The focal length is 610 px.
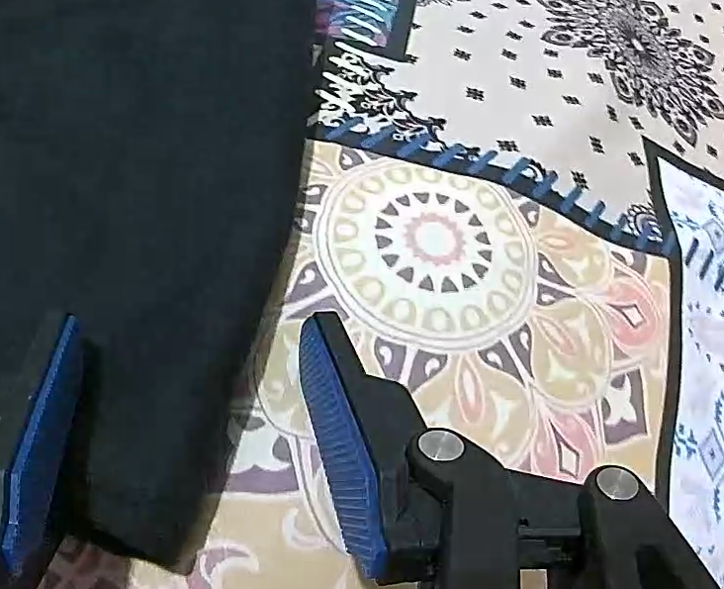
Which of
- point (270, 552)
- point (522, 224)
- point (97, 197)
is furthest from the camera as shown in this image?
point (522, 224)

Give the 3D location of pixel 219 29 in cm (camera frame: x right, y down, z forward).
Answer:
(-4.1, -7.9, 16.6)

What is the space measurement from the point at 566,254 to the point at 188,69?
0.118 m

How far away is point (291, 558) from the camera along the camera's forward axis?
10.7 centimetres

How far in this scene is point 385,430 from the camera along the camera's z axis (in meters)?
0.089

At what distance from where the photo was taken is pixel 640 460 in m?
0.140

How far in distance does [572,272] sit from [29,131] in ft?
0.514

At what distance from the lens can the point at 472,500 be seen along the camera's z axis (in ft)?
0.251

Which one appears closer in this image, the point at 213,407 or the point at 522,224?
the point at 213,407

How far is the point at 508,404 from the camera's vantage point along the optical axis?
0.439ft

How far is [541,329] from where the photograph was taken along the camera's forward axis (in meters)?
0.145

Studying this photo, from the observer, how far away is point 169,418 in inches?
4.36

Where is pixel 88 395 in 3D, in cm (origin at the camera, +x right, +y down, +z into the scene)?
(-5.3, 2.2, 11.1)

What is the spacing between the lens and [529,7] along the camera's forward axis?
24.5cm

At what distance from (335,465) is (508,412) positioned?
0.169 ft

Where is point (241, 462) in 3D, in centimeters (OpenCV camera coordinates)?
(-2.2, 3.3, 11.5)

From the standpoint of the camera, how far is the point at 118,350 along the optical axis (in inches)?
4.62

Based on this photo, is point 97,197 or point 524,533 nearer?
point 524,533

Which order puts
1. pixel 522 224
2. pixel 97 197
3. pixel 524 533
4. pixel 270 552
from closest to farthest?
pixel 524 533 → pixel 270 552 → pixel 97 197 → pixel 522 224

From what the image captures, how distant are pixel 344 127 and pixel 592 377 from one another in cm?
9.7

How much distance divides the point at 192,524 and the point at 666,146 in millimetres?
205

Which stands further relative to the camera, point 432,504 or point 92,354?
point 92,354

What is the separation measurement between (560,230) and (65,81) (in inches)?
5.99
